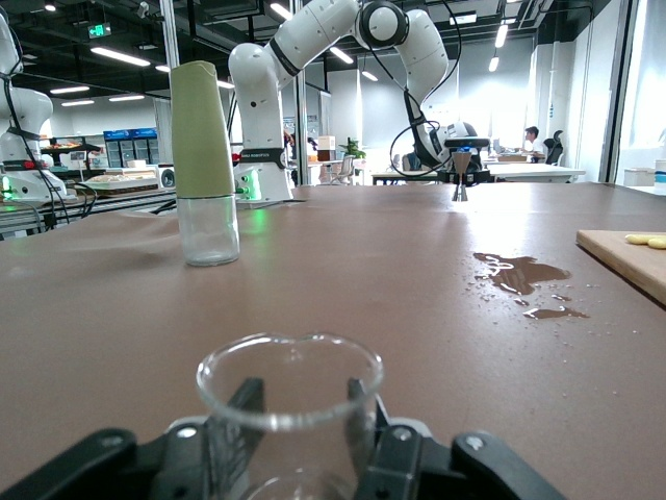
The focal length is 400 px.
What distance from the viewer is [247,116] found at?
1.024 m

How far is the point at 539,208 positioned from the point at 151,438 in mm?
894

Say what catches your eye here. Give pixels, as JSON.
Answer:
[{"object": "beaker", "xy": [289, 367]}]

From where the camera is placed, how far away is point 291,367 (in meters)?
0.159

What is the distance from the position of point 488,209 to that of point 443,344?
0.684 metres

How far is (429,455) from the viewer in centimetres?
11.0

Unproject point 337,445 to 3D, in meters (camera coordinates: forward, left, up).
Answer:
(0.120, -0.001, -0.058)

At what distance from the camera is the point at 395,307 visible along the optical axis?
1.114 feet

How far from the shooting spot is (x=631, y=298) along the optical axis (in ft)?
1.131

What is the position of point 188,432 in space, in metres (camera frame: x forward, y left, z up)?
(0.113, 0.041, -0.051)

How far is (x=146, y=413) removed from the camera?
0.206 meters

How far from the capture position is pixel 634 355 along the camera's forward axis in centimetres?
24.9

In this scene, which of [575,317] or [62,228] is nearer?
[575,317]

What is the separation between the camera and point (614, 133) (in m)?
1.358

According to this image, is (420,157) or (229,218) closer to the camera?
(229,218)

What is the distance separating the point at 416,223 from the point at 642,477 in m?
0.605

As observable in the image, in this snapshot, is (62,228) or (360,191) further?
(360,191)

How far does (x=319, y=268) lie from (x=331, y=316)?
0.146 m
